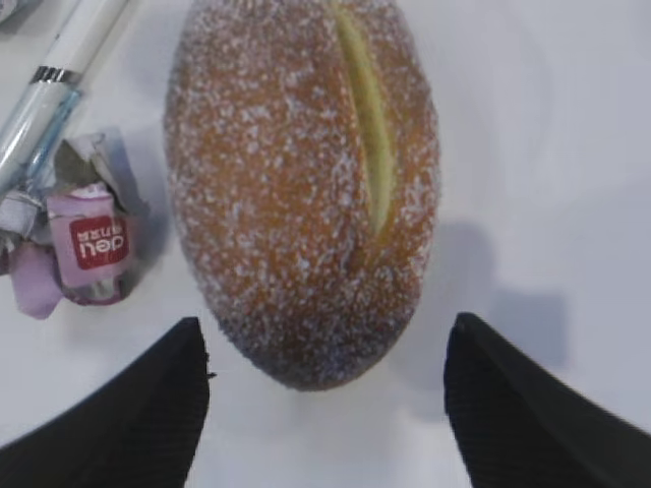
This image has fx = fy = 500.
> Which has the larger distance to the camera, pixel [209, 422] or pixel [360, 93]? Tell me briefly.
That would be pixel [209, 422].
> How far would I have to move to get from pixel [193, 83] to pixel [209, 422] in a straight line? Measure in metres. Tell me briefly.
My estimate is 0.107 m.
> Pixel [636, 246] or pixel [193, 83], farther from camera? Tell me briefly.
Pixel [636, 246] lies farther out.
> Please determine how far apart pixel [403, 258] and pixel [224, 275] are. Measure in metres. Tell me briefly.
About 0.037 m, straight-line.
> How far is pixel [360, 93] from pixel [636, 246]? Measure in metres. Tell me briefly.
0.101 m
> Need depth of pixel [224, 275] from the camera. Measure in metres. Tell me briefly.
0.102 m or so.
